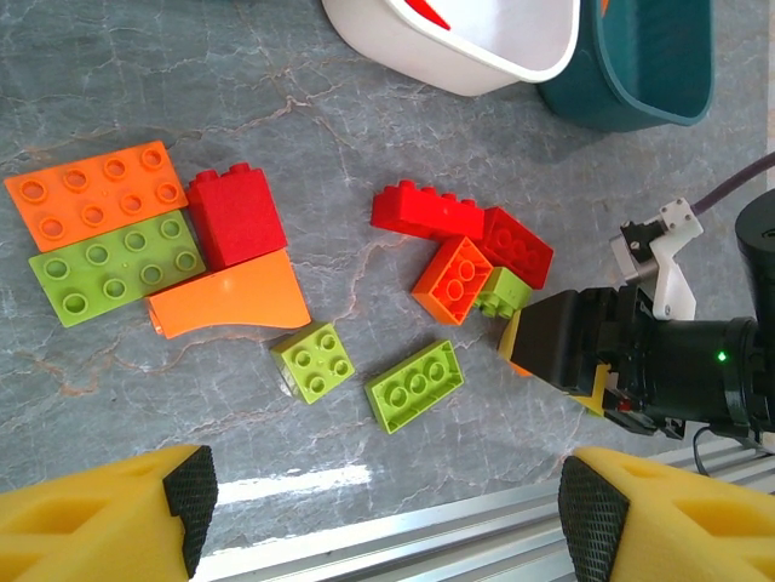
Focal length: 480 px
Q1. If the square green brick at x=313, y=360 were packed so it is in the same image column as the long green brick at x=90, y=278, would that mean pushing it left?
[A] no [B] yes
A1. [B]

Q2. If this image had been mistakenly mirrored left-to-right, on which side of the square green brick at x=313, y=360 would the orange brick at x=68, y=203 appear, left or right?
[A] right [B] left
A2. [A]

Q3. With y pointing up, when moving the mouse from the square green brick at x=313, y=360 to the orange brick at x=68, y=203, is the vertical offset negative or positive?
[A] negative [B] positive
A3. [B]

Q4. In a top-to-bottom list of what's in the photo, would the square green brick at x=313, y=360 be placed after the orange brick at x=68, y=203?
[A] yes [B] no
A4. [A]

